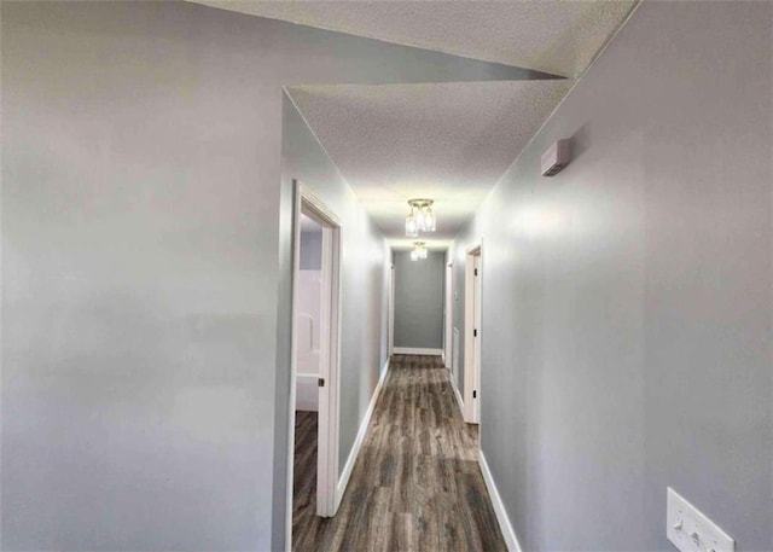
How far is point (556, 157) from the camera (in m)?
1.397
